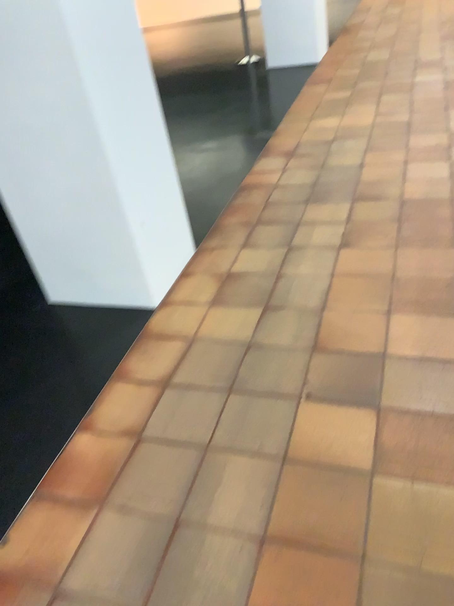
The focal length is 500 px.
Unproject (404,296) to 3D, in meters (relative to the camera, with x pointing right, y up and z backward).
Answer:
(0.73, 0.00, -2.05)

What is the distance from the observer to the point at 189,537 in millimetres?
1369

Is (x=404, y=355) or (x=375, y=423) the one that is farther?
(x=404, y=355)

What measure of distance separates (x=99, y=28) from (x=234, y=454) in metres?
1.56

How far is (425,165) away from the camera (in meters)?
3.06

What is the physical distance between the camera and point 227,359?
75.7 inches

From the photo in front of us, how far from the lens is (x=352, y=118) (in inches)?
158

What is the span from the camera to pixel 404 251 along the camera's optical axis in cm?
232

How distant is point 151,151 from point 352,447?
1.46 m

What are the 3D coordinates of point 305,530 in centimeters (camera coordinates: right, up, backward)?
(21, -61, -133)

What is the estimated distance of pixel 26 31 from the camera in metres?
1.69

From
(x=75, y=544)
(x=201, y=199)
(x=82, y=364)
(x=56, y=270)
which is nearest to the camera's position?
(x=75, y=544)

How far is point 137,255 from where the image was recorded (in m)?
2.15

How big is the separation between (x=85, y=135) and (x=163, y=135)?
52 cm

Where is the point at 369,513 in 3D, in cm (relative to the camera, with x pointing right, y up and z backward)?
(38, -57, -134)

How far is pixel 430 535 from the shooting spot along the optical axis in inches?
50.0

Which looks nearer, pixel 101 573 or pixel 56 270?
pixel 101 573

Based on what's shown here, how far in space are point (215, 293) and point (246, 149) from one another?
1.93m

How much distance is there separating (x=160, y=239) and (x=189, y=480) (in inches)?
46.0

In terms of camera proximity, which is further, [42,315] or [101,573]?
[42,315]

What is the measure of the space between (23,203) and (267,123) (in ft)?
8.90

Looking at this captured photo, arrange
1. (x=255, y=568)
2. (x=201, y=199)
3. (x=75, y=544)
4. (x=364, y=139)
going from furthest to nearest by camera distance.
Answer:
(x=364, y=139), (x=201, y=199), (x=75, y=544), (x=255, y=568)

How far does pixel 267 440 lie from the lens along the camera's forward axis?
5.20 ft
